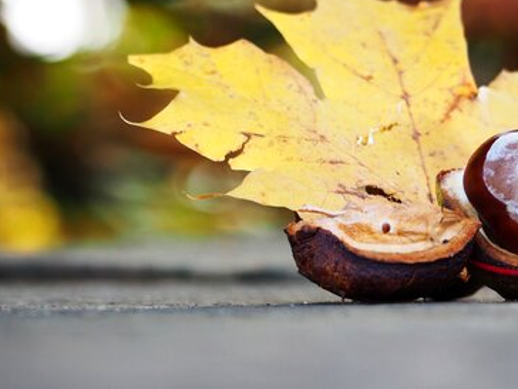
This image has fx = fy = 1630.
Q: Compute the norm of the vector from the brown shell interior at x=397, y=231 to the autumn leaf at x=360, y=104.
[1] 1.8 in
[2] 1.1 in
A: [1] 1.8 in
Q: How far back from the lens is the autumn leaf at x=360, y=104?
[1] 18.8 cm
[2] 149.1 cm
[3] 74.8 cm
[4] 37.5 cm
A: [4] 37.5 cm
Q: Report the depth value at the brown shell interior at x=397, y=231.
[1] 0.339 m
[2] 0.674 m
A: [1] 0.339 m
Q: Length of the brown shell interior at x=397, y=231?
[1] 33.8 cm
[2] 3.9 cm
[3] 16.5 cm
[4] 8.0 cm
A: [2] 3.9 cm
